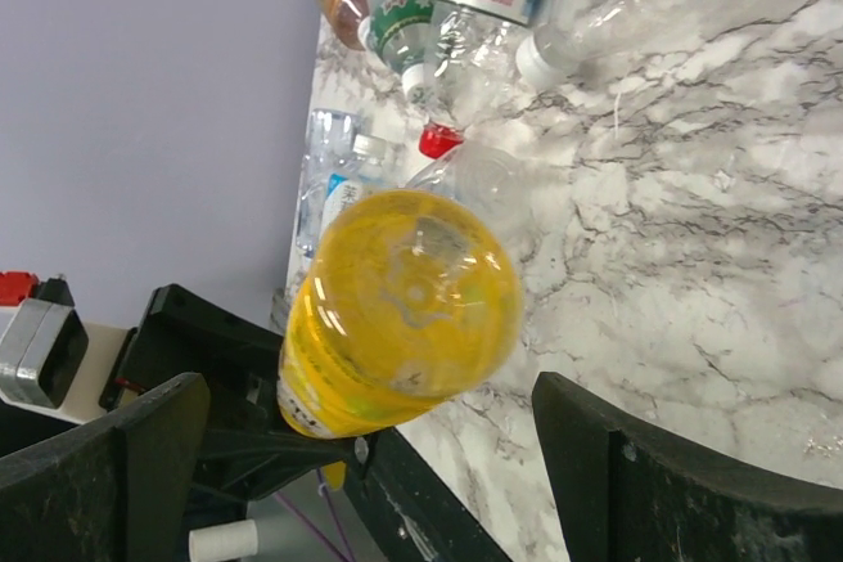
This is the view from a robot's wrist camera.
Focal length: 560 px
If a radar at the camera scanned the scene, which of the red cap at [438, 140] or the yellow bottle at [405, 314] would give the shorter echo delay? the yellow bottle
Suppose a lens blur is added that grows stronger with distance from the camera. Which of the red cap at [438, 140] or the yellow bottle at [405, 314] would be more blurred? the red cap
